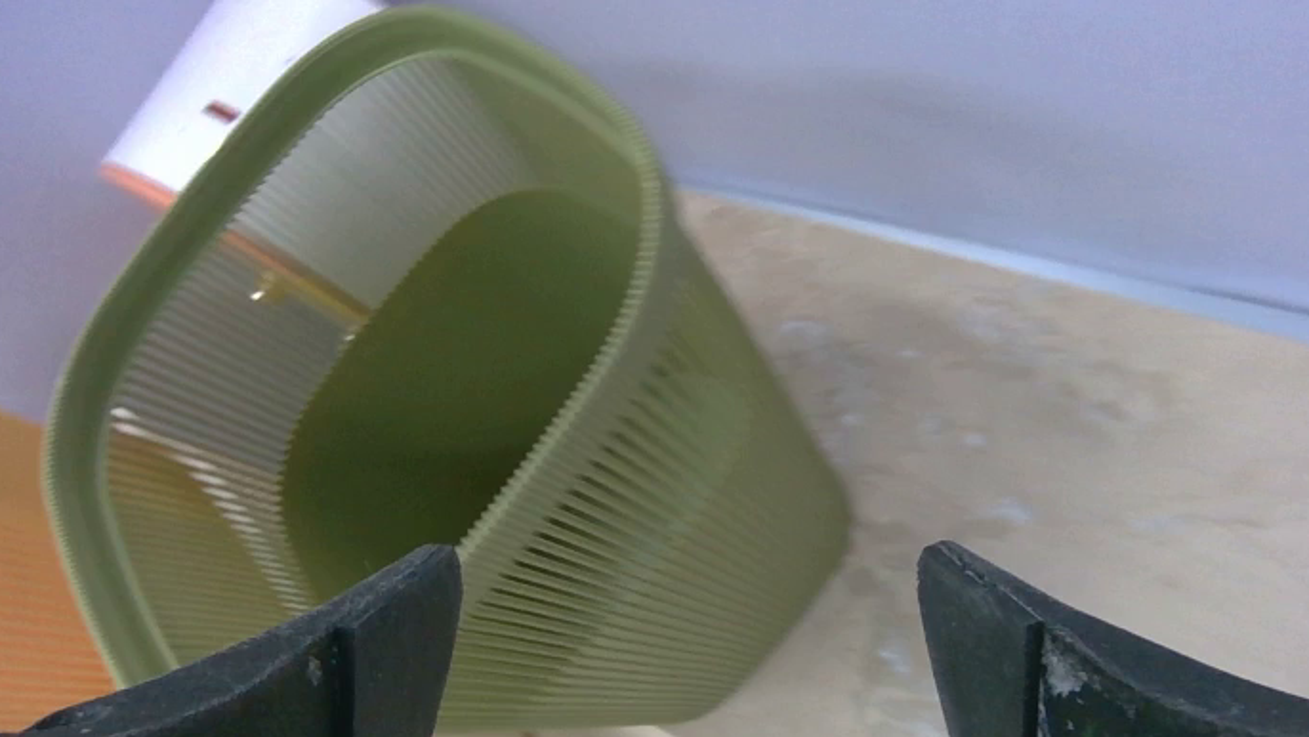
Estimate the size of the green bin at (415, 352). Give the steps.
True span ≈ 28.4 cm
Opposite edges: (229, 136), (558, 724)
Span in the image = sqrt((558 - 229)^2 + (724 - 136)^2) = 674 px
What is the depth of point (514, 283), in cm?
45.6
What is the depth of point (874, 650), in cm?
46.4
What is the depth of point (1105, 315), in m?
0.47
